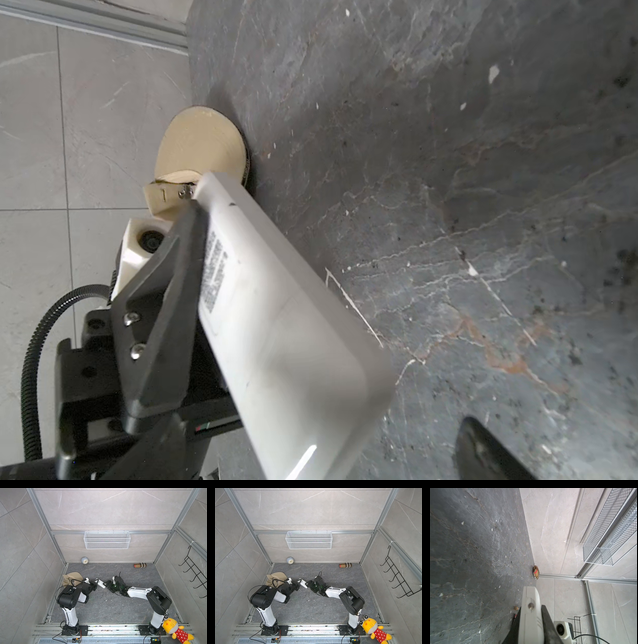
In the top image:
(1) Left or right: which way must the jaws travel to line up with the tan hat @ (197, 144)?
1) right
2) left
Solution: 2)
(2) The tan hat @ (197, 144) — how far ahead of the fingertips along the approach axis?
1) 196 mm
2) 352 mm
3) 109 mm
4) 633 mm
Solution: 2)
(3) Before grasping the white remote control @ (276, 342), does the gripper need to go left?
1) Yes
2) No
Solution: 1)
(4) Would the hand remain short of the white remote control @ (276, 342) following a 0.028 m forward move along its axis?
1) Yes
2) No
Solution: 2)
